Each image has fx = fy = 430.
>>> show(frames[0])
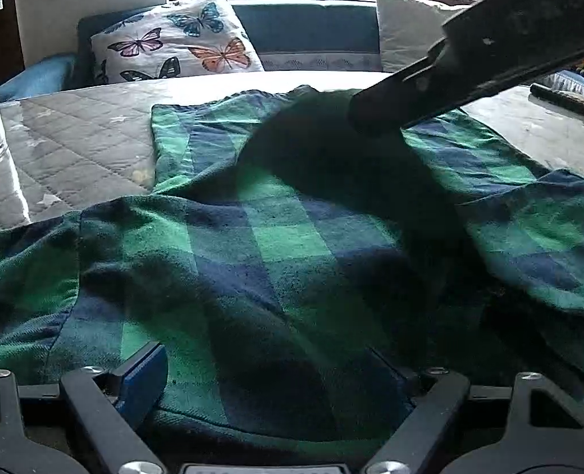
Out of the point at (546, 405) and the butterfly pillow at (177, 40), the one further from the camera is the butterfly pillow at (177, 40).
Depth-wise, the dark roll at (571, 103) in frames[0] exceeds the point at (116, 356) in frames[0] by 433 mm.
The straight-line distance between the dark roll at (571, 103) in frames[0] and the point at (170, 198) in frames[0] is 689 mm.
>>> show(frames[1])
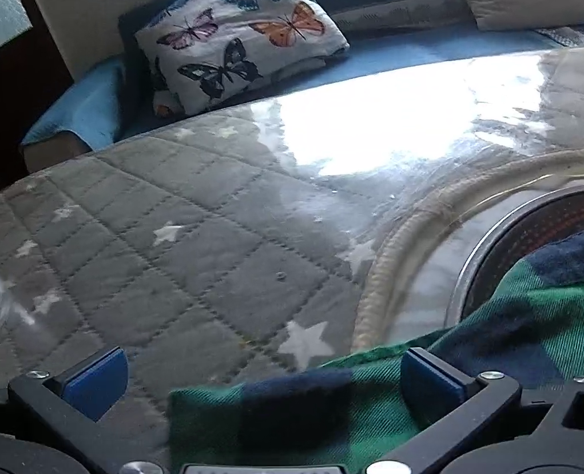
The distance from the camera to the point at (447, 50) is 1274 mm.
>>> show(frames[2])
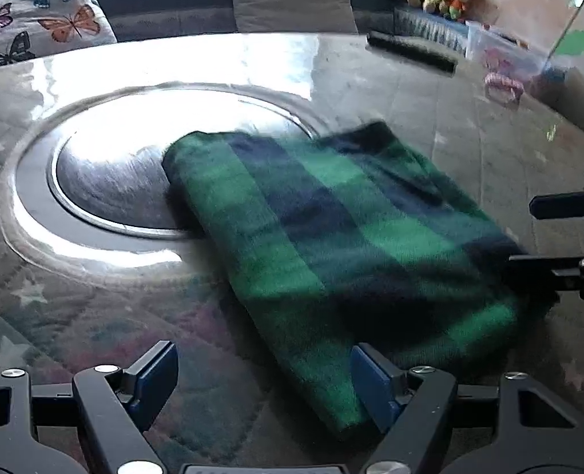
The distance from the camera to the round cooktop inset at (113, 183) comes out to 298 mm.
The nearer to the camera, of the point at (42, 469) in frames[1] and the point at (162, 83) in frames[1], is the point at (42, 469) in frames[1].
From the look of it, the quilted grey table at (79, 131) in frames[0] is 420 mm from the camera.
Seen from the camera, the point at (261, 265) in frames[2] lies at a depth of 205 mm.
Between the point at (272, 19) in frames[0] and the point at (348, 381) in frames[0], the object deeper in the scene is the point at (272, 19) in frames[0].
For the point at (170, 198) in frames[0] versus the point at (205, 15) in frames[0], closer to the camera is the point at (170, 198) in frames[0].
